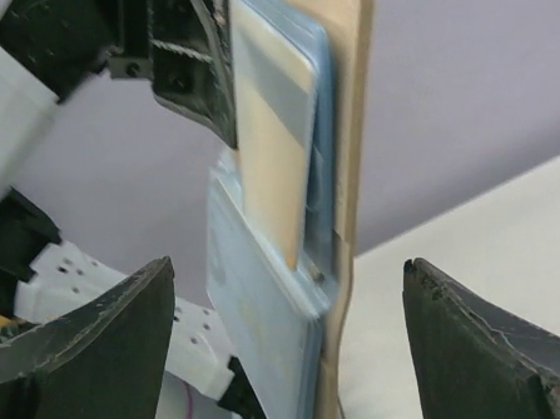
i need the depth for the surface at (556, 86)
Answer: roughly 73.5 centimetres
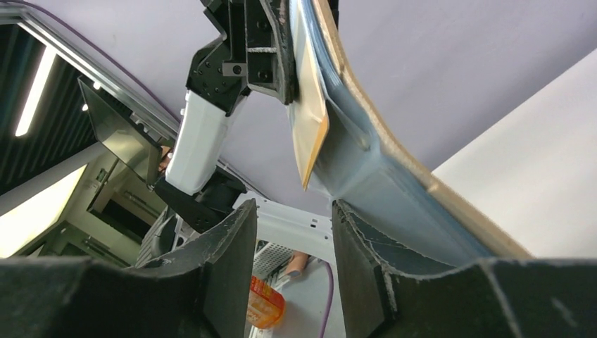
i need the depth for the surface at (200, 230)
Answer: roughly 47.6 centimetres
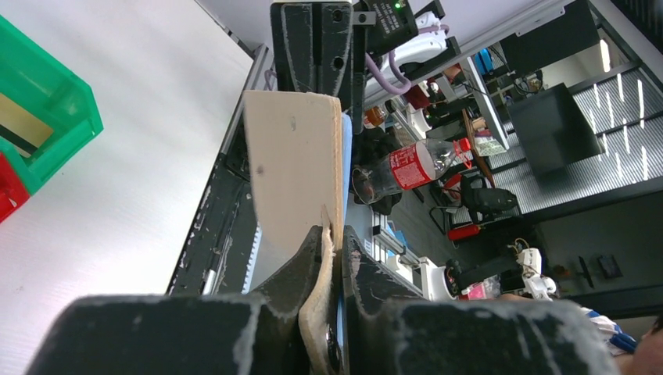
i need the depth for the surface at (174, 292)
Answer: roughly 46.2 centimetres
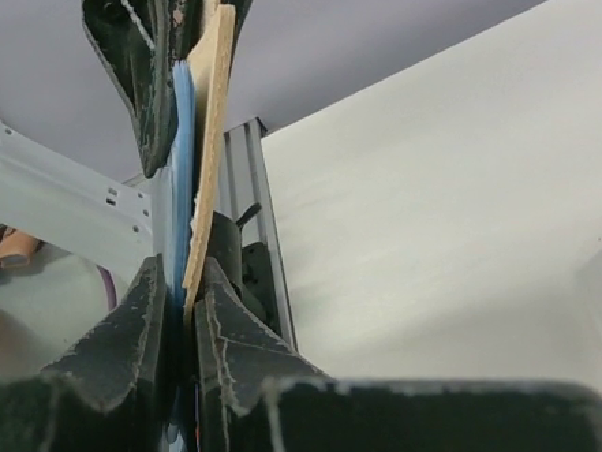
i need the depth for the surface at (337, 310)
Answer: roughly 54.5 centimetres
